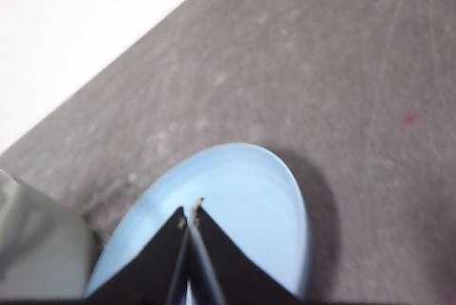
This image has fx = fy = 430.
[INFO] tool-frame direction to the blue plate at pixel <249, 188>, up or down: down
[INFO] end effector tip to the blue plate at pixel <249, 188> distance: 19.0 cm
